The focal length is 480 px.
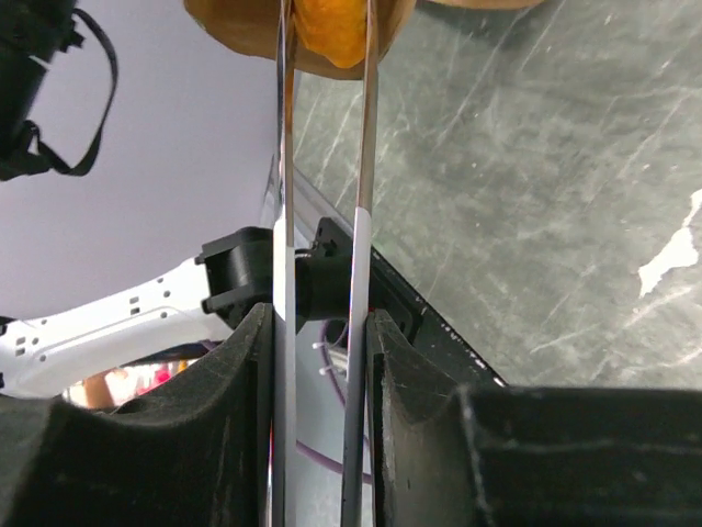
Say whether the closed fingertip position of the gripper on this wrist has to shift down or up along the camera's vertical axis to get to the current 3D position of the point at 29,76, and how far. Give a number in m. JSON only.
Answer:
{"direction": "up", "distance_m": 0.102}

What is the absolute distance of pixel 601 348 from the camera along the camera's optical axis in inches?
10.56

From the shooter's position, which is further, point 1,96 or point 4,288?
point 4,288

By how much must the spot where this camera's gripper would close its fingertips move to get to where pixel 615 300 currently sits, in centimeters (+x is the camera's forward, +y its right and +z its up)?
(11.2, 15.3, -0.2)

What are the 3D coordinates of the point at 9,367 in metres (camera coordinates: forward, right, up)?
(0.396, -0.289, -0.088)

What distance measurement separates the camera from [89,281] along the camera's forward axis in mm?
659

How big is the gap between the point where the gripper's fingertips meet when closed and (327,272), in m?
0.293

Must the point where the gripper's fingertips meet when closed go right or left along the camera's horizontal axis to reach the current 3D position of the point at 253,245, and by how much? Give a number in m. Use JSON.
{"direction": "left", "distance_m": 0.075}

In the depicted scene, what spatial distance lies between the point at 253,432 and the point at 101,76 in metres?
0.584

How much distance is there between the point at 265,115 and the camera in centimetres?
65.4

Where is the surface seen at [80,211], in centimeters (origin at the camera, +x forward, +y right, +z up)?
(60.7, -35.0, 6.7)

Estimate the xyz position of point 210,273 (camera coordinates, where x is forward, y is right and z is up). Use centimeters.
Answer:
(40.3, -12.0, -0.9)

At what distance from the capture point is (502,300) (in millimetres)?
331

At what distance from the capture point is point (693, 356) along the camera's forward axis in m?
0.228

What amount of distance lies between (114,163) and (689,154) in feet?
1.957

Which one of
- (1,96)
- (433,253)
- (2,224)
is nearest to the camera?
(1,96)

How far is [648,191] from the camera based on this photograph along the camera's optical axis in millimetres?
246

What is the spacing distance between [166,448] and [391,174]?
414 mm

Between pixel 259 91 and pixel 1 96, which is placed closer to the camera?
pixel 1 96

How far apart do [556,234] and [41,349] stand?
1.355ft

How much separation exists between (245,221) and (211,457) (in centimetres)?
68.4

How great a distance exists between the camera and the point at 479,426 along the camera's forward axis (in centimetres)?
3.3

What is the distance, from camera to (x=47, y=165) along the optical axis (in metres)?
0.243

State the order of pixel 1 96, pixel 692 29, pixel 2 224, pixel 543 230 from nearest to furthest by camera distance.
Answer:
1. pixel 1 96
2. pixel 692 29
3. pixel 543 230
4. pixel 2 224

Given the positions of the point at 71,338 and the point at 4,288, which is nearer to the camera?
the point at 71,338

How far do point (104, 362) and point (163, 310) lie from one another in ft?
0.252

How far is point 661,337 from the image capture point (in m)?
0.241
